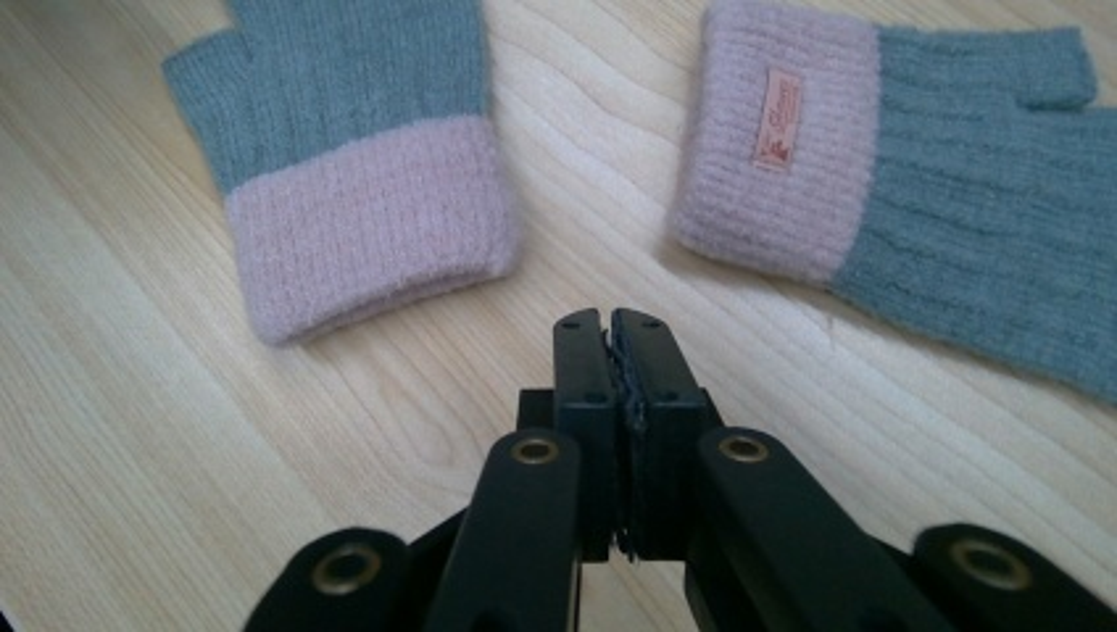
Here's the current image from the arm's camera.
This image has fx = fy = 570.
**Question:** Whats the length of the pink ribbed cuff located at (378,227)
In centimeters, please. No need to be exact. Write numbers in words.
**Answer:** Eight centimetres.

